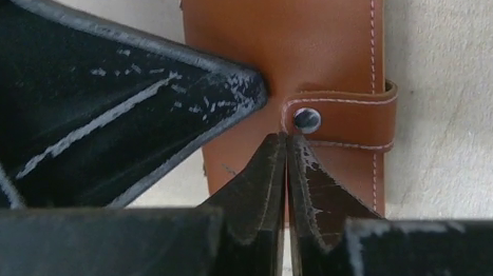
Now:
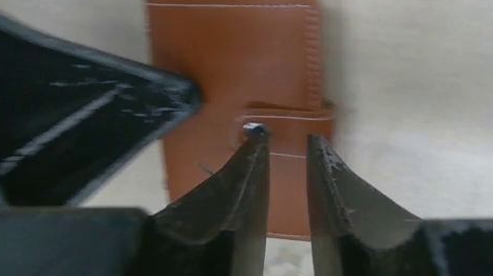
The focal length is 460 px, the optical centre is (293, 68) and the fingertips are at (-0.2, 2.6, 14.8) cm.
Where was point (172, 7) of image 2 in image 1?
out of view
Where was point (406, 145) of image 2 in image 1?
[479, 134]
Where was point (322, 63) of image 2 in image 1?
[382, 37]
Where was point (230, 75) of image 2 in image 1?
[276, 52]
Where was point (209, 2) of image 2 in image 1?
out of view
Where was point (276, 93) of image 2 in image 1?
[328, 72]
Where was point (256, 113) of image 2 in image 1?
[306, 97]
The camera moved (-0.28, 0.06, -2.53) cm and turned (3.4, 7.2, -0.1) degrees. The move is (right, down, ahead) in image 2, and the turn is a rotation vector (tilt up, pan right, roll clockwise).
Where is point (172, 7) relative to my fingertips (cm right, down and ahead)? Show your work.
In image 1: out of view, so can't triangulate
Depth ≈ 18.1 cm
Right of the camera = (x - centre x) * depth / focal length = (172 - 293) * 18.1 / 460 = -4.8 cm
Down from the camera = (y - centre y) * depth / focal length = (7 - 68) * 18.1 / 460 = -2.4 cm
From the fingertips = (right, down, depth) - fingertips = (-4.8, -2.4, 18.1) - (-0.2, 2.6, 14.8) = (-4.6, -5.0, 3.3) cm
Would closing now pinch that exact spot? no
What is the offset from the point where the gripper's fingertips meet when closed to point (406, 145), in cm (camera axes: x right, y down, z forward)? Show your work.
In image 1: (479, 134)
Lens distortion: small
Without the rotation = (479, 134) rotated by (-3.4, -7.2, 0.1) degrees = (416, 159)
Disparity in y = 159 - 145 = 14 px
Pixels from centre = 159 - 68 = 91 px
Depth = (focal length * move down - pixels from centre * move ahead) / disparity = (460 * 0.06 - 91 * (-2.53)) / 14 = (27.6 - (-230.23)) / 14 = 257.83 / 14 = 18.4 cm
Right of the camera = (x - centre x) * depth / focal length = (406 - 293) * 18.4 / 460 = 4.5 cm
Down from the camera = (y - centre y) * depth / focal length = (145 - 68) * 18.4 / 460 = 3.1 cm
From the fingertips = (right, down, depth) - fingertips = (4.5, 3.1, 18.4) - (-0.2, 2.6, 14.8) = (4.7, 0.5, 3.6) cm
Would closing now pinch that exact spot? no
